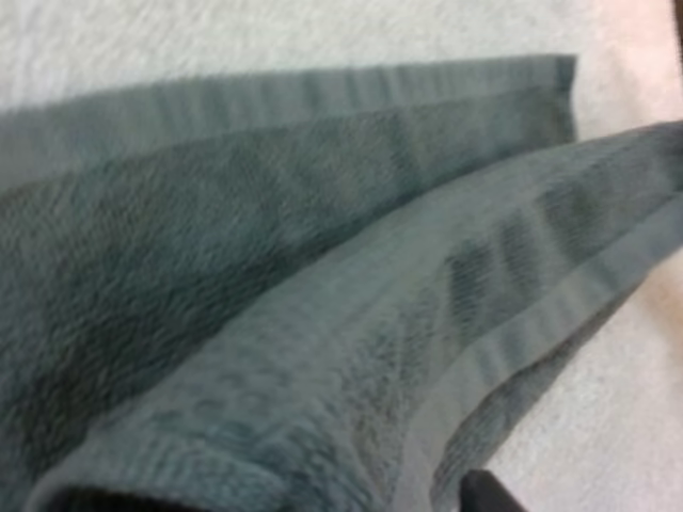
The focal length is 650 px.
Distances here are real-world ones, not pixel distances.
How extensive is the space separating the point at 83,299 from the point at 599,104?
1.056 ft

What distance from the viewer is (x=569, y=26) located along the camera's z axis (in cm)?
32.7

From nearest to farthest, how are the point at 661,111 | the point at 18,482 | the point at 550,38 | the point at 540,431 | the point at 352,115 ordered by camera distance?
the point at 18,482 < the point at 352,115 < the point at 540,431 < the point at 550,38 < the point at 661,111

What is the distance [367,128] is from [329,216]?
0.94 inches

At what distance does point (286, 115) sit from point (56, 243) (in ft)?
0.164

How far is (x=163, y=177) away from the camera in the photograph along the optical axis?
0.104 m

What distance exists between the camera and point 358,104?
139 millimetres

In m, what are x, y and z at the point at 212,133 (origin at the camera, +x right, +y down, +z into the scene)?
(-0.024, -0.023, 0.111)

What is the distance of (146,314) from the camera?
10.0 centimetres

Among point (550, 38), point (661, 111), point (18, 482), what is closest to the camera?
point (18, 482)

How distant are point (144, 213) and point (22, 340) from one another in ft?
0.083

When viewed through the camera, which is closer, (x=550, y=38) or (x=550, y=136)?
(x=550, y=136)

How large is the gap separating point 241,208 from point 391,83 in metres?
0.054

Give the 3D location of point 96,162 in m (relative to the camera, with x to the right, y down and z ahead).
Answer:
(-0.038, -0.015, 0.096)

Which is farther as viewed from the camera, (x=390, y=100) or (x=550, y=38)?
(x=550, y=38)

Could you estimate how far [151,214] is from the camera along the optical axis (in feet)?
0.334

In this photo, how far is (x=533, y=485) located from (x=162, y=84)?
0.144 metres

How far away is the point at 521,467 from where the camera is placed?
0.583ft

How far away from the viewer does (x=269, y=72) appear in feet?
0.411

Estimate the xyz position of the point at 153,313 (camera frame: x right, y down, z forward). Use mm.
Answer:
(-31, 7, 101)

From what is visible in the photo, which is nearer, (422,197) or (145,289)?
(145,289)

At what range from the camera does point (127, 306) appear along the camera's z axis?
9.8 cm

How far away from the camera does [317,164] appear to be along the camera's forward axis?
12.8 centimetres
